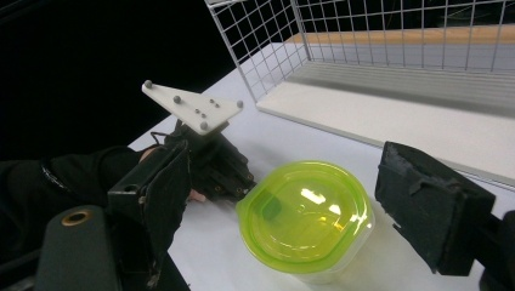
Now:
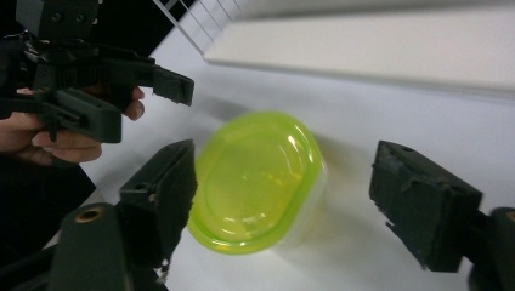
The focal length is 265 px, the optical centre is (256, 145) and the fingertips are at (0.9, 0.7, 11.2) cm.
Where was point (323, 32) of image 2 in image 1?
[368, 106]
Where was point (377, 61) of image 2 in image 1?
[416, 140]
